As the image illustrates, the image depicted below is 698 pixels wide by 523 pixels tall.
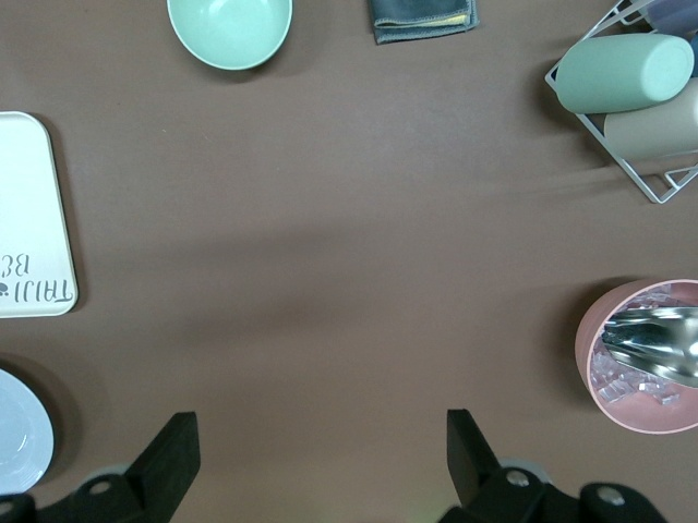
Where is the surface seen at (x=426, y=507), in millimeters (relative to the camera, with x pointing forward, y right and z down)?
(641, 115, 374)

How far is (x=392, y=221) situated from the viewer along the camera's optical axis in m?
0.552

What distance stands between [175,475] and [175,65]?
51.9cm

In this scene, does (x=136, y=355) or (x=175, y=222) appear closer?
(x=175, y=222)

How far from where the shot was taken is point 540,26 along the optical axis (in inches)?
19.84

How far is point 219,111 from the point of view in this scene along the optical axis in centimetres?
52.4

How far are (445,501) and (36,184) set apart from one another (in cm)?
72.7

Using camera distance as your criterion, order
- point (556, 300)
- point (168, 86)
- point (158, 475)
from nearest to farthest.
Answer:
point (158, 475)
point (168, 86)
point (556, 300)

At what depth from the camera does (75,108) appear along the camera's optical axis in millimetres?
524

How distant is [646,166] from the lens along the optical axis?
0.535m

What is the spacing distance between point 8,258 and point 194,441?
0.585 m

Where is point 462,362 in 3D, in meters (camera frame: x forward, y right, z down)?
(0.592, 0.156, 0.139)

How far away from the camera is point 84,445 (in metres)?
0.623

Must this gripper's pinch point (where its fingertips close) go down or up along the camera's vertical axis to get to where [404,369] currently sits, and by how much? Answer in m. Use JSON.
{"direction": "down", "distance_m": 0.091}

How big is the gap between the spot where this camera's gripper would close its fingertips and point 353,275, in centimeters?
40.6

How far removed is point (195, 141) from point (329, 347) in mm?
324

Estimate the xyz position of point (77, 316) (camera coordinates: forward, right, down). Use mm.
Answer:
(581, -380, 74)

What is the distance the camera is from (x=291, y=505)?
2.104 feet

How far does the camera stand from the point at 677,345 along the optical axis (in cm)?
53.5

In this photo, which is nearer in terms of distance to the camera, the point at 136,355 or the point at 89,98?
the point at 89,98

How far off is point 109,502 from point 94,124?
21.95 inches

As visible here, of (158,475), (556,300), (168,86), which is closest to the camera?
(158,475)

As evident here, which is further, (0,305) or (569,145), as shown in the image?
(0,305)

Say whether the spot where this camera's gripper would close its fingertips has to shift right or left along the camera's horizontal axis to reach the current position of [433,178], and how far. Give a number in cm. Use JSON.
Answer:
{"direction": "right", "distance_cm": 11.6}

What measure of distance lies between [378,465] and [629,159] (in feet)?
1.726

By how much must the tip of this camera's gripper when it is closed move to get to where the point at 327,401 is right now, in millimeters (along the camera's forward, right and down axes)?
(441, -23, 139)

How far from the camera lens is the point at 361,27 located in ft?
1.654
